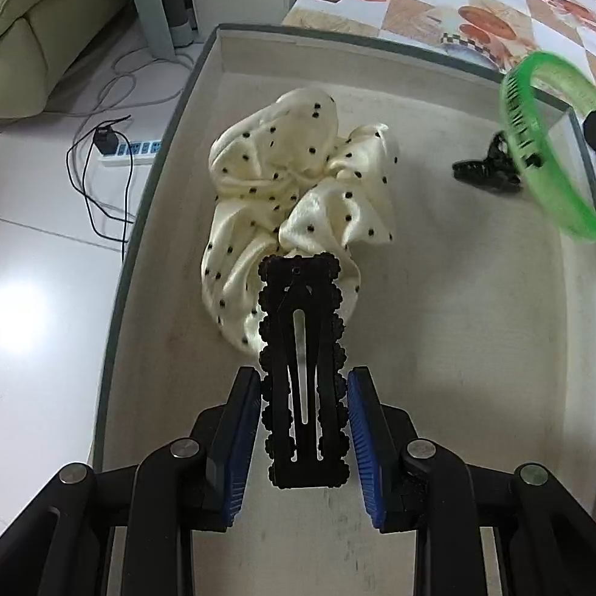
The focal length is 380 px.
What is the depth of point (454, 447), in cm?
14.2
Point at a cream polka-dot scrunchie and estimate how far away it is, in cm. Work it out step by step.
Pixel: (301, 188)
Endpoints: (214, 216), (393, 229)
Apparent size = √((393 - 214)² + (229 - 216)²) = 179 px
Physical size ≈ 6.9 cm
Distance from the camera = focal length × physical size / apparent size = 380 × 6.9 / 179 = 14.6 cm
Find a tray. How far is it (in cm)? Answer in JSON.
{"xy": [480, 322], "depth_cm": 15.7}
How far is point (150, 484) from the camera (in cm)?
6.4
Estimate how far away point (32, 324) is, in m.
0.69
